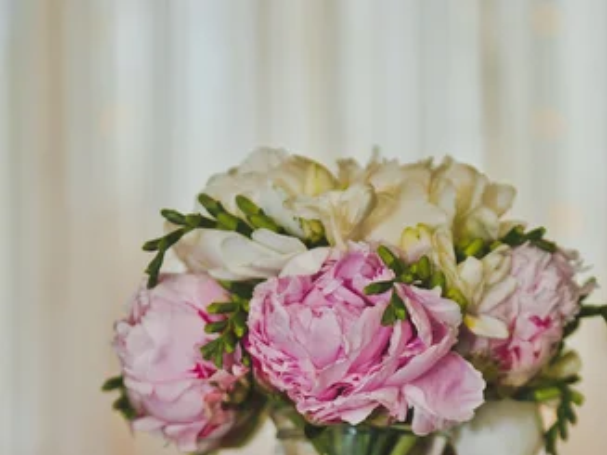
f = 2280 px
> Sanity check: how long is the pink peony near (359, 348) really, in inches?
4
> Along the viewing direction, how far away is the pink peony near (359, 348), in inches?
35
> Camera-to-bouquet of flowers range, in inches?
35
